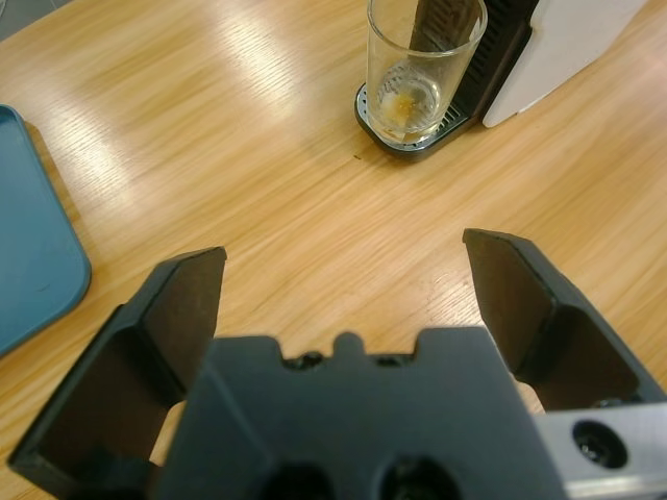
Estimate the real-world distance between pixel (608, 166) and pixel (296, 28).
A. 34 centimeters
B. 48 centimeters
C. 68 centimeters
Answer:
A
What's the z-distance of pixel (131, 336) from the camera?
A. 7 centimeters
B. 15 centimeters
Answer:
A
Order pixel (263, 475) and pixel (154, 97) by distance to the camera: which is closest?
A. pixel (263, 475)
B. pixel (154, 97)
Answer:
A
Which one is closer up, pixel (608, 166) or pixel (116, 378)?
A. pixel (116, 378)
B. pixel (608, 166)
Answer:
A
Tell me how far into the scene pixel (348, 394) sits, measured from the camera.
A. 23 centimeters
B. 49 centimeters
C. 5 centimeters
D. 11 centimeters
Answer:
C
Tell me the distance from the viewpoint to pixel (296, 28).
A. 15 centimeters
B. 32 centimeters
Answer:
B
